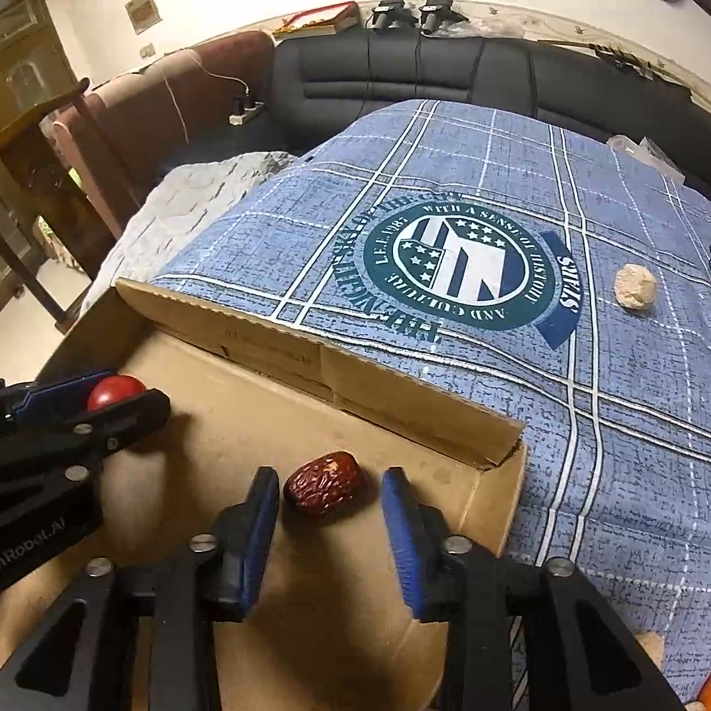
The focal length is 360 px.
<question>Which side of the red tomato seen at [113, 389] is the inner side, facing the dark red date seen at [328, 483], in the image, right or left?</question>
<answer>right</answer>
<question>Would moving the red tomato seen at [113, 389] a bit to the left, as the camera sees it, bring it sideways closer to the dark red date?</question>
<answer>no</answer>
